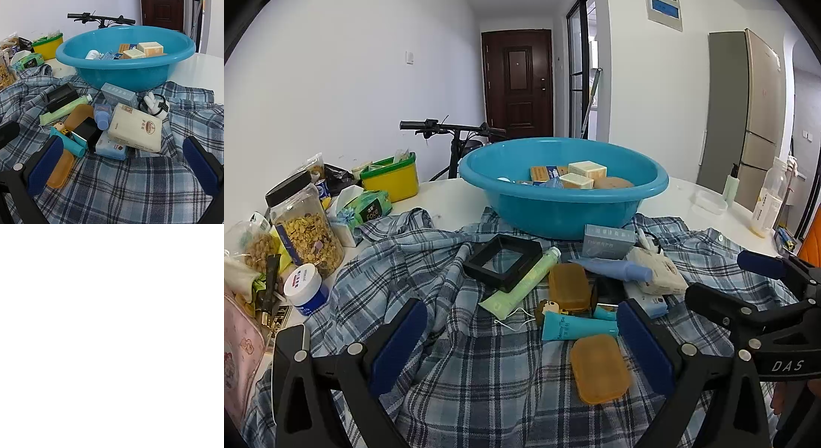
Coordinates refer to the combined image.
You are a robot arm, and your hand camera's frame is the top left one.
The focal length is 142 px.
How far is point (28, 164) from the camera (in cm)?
6.4
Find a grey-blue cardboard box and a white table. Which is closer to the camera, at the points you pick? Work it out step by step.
Grey-blue cardboard box: pixel (120, 95), depth ≈ 23.5 cm
White table: pixel (215, 71), depth ≈ 37.0 cm
Comparison: 23.5 < 37.0
Answer: grey-blue cardboard box
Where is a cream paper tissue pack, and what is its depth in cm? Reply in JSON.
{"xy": [136, 128], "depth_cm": 18.8}
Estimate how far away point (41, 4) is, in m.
0.72
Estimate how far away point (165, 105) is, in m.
0.24
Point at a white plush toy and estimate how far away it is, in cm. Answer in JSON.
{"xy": [155, 105], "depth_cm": 23.9}
